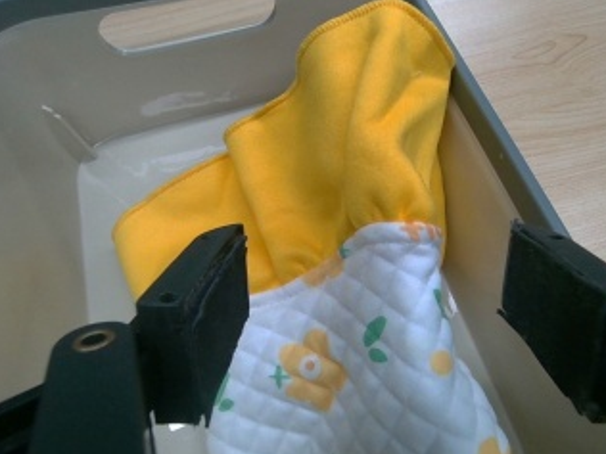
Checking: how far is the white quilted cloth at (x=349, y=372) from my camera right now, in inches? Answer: Around 5.5 inches
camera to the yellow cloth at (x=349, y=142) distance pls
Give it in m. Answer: Around 0.129 meters
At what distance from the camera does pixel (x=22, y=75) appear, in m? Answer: Around 0.197 meters
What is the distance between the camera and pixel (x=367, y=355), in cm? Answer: Around 13.0 centimeters
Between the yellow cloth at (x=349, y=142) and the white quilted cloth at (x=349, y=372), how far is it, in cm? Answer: Around 7.7 centimeters
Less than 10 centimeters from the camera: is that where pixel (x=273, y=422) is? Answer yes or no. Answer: No
